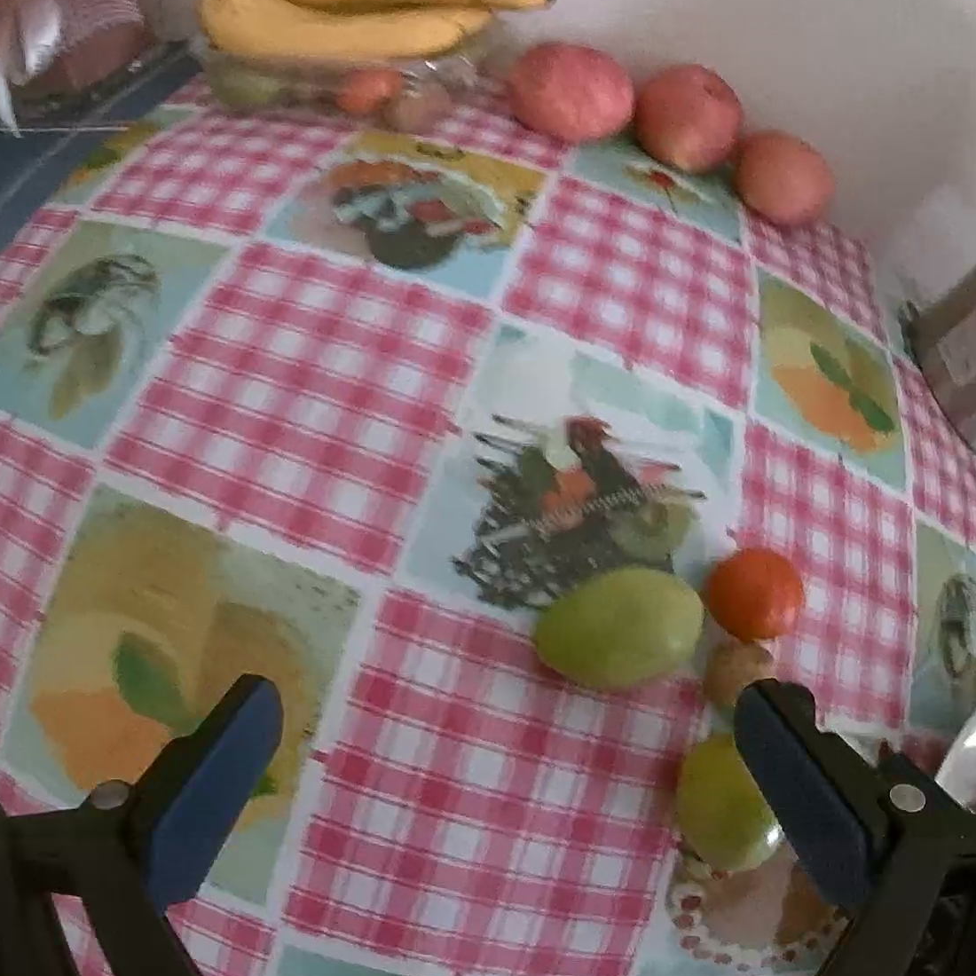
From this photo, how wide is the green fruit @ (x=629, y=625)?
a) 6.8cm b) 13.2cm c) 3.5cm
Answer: c
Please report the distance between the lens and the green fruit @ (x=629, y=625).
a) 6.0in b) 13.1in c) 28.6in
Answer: a
